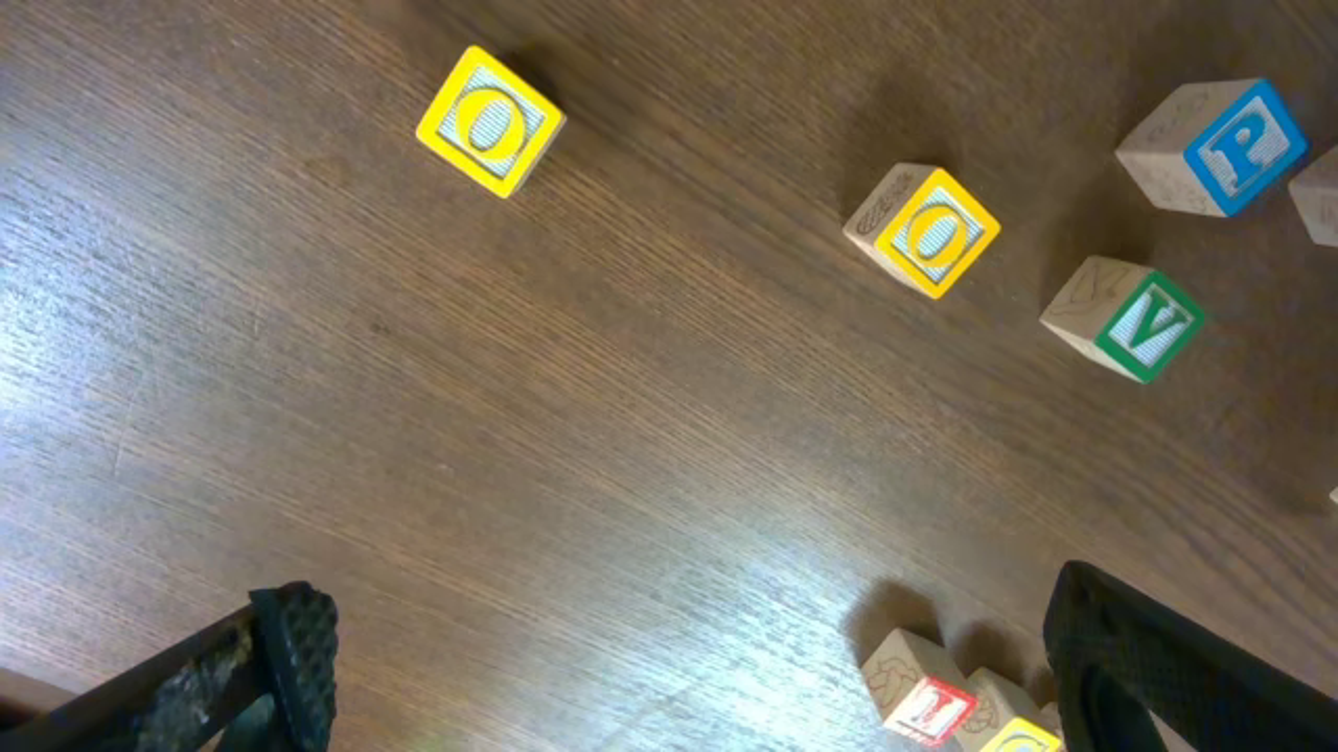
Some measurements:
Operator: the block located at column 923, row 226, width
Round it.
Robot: 4 cm
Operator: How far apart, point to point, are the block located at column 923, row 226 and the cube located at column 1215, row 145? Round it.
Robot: 10 cm
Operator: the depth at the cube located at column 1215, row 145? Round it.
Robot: 21 cm
